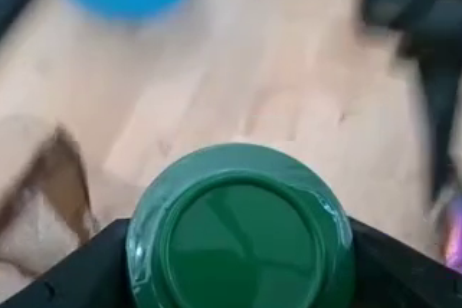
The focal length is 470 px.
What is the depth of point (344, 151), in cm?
37.1
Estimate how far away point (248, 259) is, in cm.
8.8
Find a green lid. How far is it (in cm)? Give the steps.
Location: (241, 259)
Endpoints: (128, 261), (351, 261)
Apparent size = 351 - 128 = 223 px
True size ~ 4.2 cm
Distance from the camera = focal length * true size / apparent size = 470 * 4.2 / 223 = 8.9 cm
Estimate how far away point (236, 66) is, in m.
0.423
